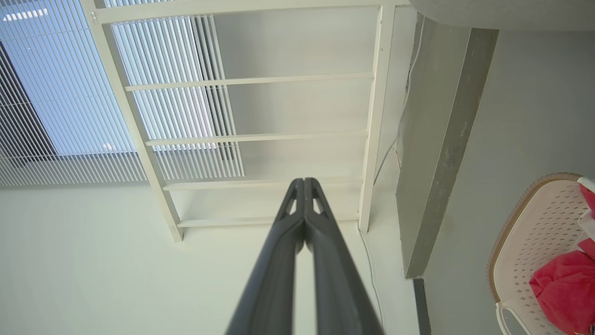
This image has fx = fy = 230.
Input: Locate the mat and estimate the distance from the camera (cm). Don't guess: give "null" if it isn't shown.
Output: null
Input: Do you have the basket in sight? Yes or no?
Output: Yes
